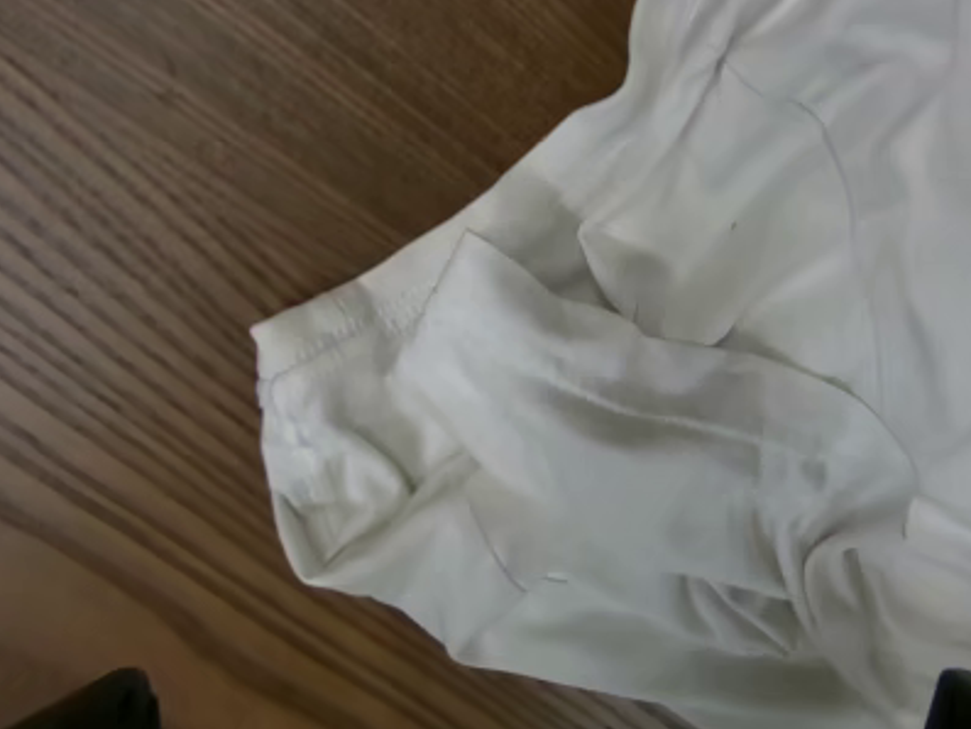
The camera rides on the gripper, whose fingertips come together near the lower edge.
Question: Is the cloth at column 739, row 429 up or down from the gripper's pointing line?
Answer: down

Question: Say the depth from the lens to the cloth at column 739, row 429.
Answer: 24.0 cm

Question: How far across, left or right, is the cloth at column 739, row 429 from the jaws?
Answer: 5.7 cm to the right

